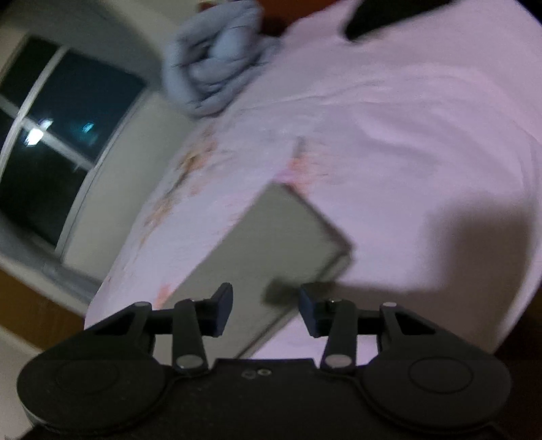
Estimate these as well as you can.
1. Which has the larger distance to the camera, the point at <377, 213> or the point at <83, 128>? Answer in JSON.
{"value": "point at <83, 128>"}
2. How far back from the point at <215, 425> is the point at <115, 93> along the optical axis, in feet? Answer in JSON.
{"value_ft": 4.5}
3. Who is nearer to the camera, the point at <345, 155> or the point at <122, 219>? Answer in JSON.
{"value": "point at <345, 155>"}
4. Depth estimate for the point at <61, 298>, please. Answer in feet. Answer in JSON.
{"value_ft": 5.3}
